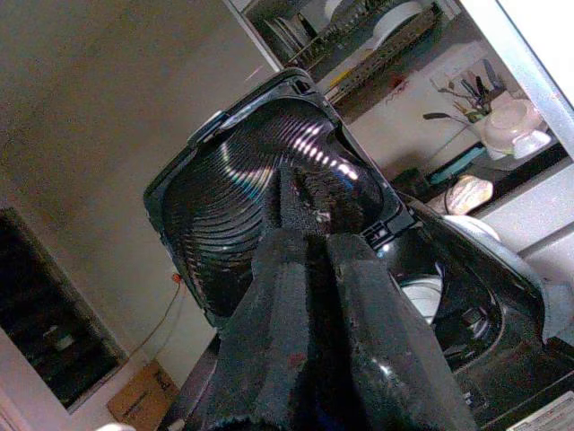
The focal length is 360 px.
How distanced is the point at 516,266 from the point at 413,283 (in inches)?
12.36

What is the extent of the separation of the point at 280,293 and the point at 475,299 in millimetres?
407

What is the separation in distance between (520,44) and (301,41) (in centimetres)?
141.2

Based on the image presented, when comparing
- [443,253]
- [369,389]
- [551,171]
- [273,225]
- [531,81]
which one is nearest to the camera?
[369,389]

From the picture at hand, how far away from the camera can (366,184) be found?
70.4cm

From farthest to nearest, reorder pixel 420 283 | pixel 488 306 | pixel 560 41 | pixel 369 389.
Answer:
pixel 420 283, pixel 488 306, pixel 560 41, pixel 369 389

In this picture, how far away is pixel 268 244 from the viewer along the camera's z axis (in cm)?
8.7

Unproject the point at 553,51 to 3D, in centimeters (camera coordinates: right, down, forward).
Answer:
(15.5, -9.2, 20.4)

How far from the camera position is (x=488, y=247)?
437 mm

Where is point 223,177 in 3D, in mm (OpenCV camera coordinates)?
(-132, -75, 789)

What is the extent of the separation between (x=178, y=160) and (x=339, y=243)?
30.71 inches

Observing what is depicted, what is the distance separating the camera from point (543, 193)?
2.726 feet

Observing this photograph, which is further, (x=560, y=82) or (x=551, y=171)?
(x=551, y=171)

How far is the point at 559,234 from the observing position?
2.739 ft

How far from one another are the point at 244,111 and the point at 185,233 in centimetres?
30.8

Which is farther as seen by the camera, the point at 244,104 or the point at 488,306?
the point at 244,104

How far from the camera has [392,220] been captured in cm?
69.8

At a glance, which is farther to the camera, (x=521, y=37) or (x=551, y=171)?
(x=551, y=171)

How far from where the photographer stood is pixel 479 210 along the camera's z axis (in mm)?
960

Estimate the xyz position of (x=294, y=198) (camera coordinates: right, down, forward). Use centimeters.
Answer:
(0.3, -0.4, 11.6)

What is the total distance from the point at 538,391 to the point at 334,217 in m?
0.341

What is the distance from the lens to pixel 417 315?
0.217 ft

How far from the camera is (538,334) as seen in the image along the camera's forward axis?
12.84 inches
